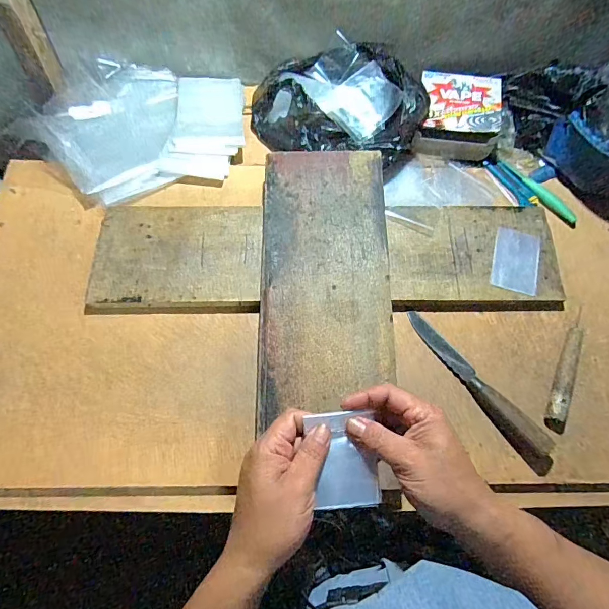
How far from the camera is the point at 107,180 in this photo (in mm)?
623

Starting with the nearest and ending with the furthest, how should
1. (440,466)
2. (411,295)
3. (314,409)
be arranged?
(440,466), (314,409), (411,295)

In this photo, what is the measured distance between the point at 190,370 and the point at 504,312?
47.2 centimetres

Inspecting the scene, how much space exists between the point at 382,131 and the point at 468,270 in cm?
26.4

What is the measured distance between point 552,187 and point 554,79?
17.0 centimetres

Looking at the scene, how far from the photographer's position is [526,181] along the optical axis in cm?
65.5

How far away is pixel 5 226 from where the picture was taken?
615mm

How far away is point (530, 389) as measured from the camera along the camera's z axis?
1.747ft

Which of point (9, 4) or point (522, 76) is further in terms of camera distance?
point (522, 76)

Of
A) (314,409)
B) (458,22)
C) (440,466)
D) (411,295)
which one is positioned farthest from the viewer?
(458,22)

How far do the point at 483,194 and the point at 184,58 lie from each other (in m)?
0.59

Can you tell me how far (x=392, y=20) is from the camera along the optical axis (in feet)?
2.04

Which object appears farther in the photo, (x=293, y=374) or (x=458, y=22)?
(x=458, y=22)

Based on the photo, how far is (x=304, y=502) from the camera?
0.30 metres

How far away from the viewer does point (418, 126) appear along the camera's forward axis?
63.3 centimetres

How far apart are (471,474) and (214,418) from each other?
33.2 centimetres

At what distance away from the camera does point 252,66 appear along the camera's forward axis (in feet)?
2.34

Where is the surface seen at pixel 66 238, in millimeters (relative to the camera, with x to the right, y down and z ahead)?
(-376, -105, 607)

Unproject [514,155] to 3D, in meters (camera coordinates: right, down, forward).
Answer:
(0.383, -0.271, 0.699)

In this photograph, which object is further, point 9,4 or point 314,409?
point 9,4

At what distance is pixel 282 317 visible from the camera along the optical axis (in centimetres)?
52.4

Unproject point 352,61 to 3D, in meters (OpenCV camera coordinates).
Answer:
(0.083, -0.421, 0.665)

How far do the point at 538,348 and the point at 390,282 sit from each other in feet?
0.76
